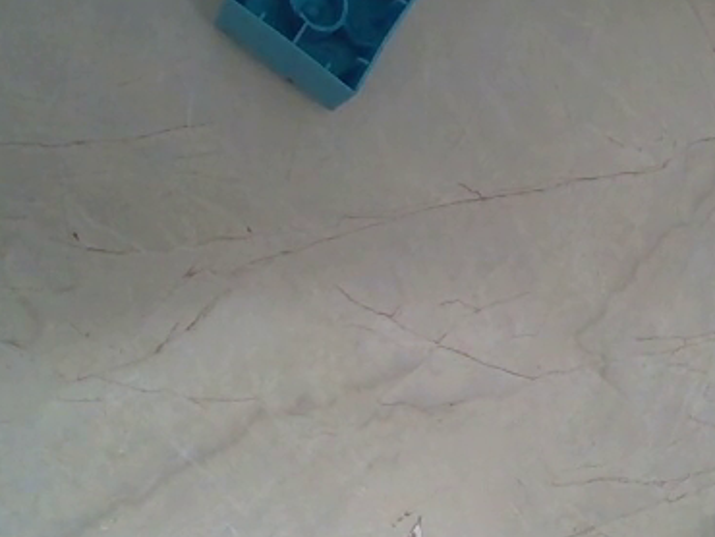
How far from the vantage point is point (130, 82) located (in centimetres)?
17.4

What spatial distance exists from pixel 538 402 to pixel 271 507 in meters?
0.077

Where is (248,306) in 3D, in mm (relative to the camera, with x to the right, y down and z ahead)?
(-25, 9, 182)

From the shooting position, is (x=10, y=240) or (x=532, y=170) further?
(x=532, y=170)

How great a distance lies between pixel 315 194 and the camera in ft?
0.612

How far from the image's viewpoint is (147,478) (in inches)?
6.87

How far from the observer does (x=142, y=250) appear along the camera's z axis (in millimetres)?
175

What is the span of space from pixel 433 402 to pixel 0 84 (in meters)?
0.121

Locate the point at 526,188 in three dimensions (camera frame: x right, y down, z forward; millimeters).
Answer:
(46, -21, 203)

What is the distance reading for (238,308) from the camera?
181mm

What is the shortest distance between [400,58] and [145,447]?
0.365ft

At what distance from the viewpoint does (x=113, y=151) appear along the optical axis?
173 millimetres

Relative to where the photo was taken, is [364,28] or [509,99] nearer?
[364,28]

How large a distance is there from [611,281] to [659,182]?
3.3 cm

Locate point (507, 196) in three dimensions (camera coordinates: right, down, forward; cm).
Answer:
(4.0, -1.9, 20.2)

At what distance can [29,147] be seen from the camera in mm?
169

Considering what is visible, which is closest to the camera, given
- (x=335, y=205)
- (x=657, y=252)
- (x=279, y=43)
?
(x=279, y=43)

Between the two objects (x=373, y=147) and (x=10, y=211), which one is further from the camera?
(x=373, y=147)

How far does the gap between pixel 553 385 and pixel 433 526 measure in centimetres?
5.1

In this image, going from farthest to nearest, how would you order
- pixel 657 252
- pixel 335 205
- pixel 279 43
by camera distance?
1. pixel 657 252
2. pixel 335 205
3. pixel 279 43

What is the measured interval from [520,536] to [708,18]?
160 millimetres

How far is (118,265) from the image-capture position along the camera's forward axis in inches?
6.82

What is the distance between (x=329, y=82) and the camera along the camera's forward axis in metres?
0.165
